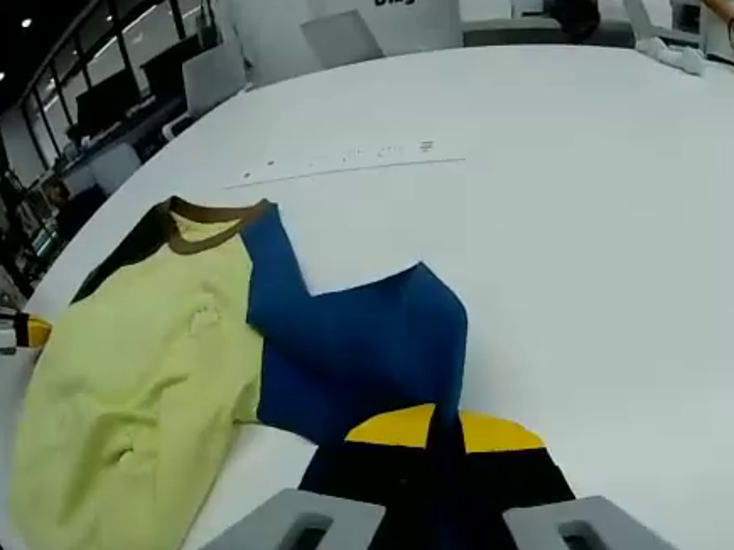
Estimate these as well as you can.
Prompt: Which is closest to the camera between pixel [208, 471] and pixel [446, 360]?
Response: pixel [446, 360]

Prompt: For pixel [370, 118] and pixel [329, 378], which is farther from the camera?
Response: pixel [370, 118]

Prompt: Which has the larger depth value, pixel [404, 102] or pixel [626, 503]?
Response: pixel [404, 102]

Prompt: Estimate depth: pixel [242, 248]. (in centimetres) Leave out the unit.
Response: 29.9

